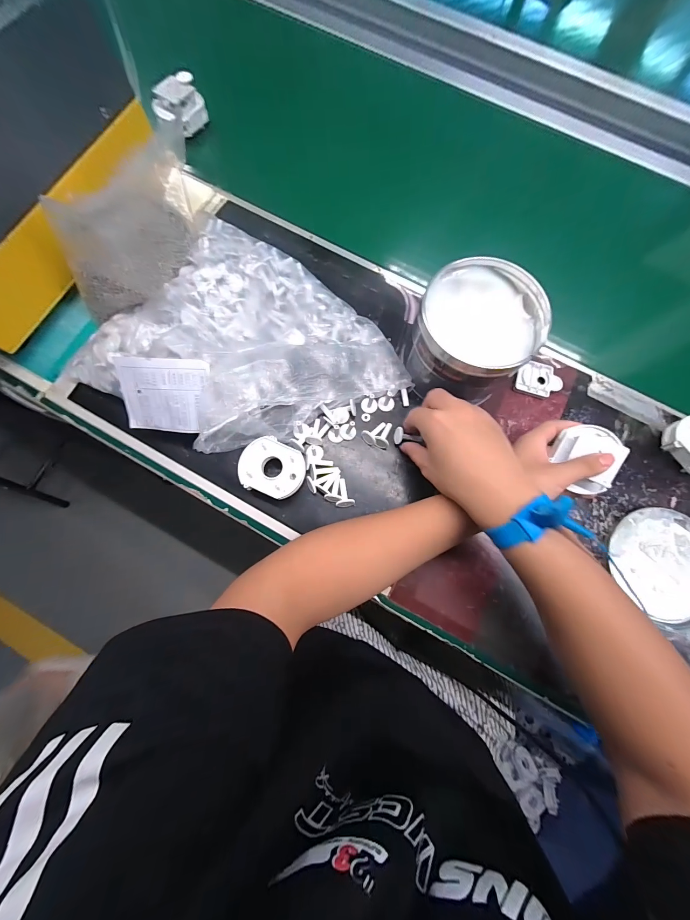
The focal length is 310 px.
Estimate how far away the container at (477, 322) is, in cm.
35.5
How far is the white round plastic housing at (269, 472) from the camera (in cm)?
35.0
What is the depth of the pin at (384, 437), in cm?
37.2
